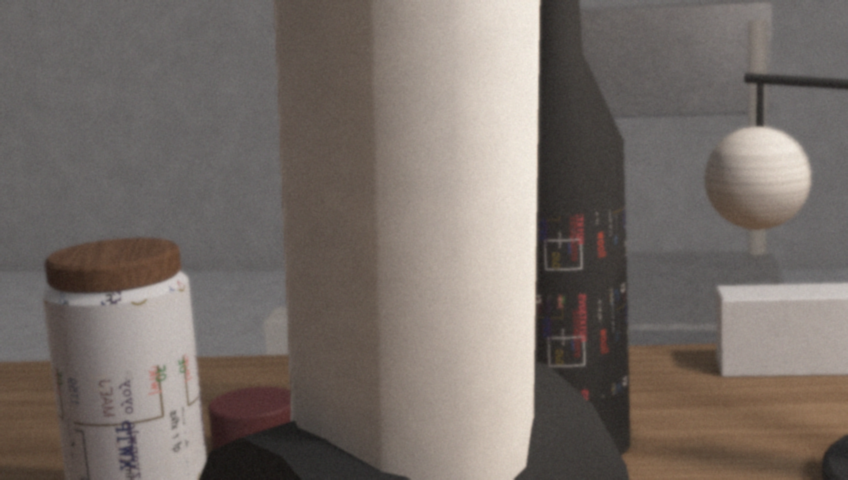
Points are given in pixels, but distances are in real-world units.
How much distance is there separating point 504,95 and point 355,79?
0.141ft

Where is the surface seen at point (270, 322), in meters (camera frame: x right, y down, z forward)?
(-0.282, 0.151, 2.247)

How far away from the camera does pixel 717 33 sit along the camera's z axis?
6.090 ft

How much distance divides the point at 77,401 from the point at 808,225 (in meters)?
3.227

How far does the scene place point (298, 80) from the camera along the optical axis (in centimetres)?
35.0

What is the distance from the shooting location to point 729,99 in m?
1.874

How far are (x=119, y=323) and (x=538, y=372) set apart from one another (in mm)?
290

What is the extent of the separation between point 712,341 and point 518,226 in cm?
124.7

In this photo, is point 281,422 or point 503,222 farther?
point 281,422

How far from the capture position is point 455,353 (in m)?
0.358

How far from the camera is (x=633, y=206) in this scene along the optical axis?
12.119 feet

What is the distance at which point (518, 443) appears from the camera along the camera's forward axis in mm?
383

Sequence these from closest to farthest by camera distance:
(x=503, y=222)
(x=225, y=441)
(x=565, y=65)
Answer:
1. (x=503, y=222)
2. (x=565, y=65)
3. (x=225, y=441)

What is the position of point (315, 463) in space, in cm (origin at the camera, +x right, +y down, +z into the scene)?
(-3.2, 6.6, 36.2)

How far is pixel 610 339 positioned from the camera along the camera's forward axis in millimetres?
708

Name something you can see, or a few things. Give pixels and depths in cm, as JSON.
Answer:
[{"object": "jar", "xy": [124, 361], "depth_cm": 64.2}]

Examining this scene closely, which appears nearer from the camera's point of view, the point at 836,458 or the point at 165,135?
the point at 836,458

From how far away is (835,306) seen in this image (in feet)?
2.735
